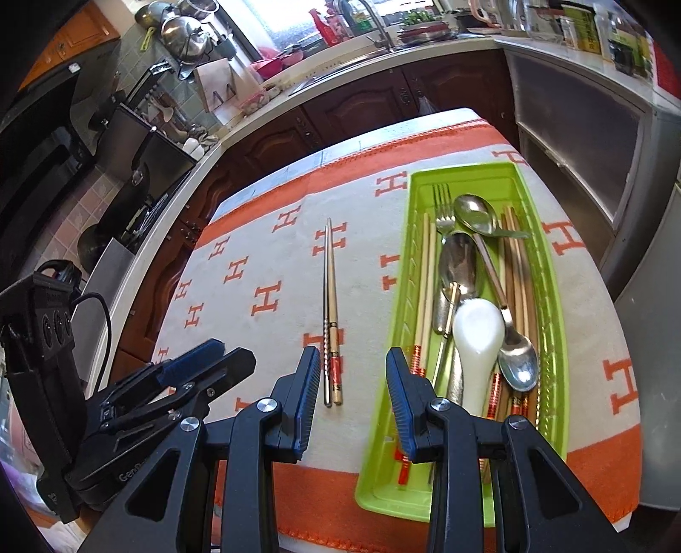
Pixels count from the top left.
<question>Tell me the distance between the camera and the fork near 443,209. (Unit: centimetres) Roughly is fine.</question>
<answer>Approximately 26 centimetres.</answer>
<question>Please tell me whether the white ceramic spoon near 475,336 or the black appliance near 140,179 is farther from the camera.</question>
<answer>The black appliance.</answer>
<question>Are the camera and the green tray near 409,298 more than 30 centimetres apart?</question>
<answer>No.</answer>
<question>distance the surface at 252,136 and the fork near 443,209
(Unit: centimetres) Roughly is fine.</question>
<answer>Approximately 89 centimetres.</answer>
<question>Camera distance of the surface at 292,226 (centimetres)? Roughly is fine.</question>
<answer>Approximately 38 centimetres.</answer>
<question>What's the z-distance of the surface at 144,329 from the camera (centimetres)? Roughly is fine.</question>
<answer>Approximately 48 centimetres.</answer>
